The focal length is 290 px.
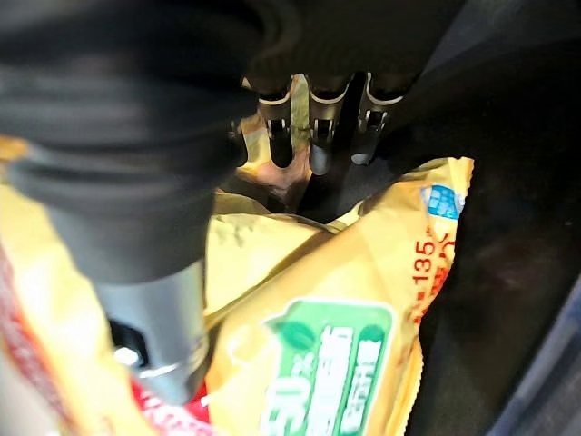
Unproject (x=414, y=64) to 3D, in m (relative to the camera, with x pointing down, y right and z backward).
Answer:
(-0.050, 0.041, -0.086)

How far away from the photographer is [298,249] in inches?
4.20

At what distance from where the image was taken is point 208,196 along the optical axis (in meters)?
0.061

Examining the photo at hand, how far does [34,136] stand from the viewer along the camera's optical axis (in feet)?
0.152

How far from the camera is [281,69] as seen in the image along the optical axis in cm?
8.2

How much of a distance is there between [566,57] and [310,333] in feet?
0.421

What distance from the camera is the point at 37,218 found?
0.114 metres

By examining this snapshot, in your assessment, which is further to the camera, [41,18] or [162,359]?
[162,359]

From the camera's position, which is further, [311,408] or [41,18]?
[311,408]

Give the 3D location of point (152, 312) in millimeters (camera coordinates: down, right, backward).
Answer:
(19, -29, -68)

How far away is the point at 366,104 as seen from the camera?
12.1cm

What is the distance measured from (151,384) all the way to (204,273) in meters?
0.034

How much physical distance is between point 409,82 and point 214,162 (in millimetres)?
84

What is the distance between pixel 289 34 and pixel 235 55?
0.020m

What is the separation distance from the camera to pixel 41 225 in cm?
11.2

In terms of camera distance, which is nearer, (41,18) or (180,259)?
(41,18)

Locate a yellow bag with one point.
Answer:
[363, 273]

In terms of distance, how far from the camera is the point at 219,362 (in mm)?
88
